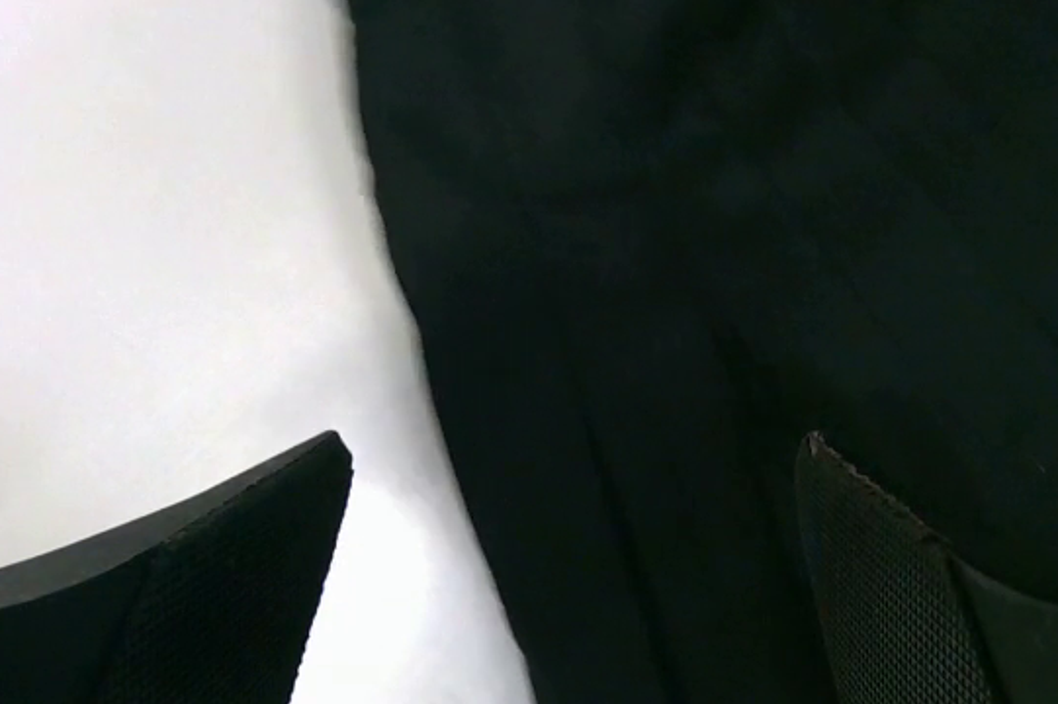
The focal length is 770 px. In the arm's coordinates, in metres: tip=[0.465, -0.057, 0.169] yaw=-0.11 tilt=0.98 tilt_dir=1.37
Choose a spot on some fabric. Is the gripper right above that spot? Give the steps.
Fabric: at (751, 165)
Spot straight below the gripper: (536, 436)
Gap right in the picture ≈ 0.085 m
Gap up in the picture ≈ 0.108 m
Picture right, in the arm's axes = (cos(yaw), sin(yaw)) = (cos(-0.11), sin(-0.11)) = (0.994, -0.110)
Picture up, in the arm's axes = (-sin(yaw), cos(yaw)) = (0.110, 0.994)
Move = gap right × picture right + gap up × picture up = 0.085 × (0.994, -0.110) + 0.108 × (0.110, 0.994) = (0.096, 0.098) m
New position = tip + move = (0.465, -0.057) + (0.096, 0.098) = (0.561, 0.041) m
Distance to move = √(0.096² + 0.098²) = 0.137 m
Lined up (within 0.02 m)? 0.137 ≥ 0.02, so no
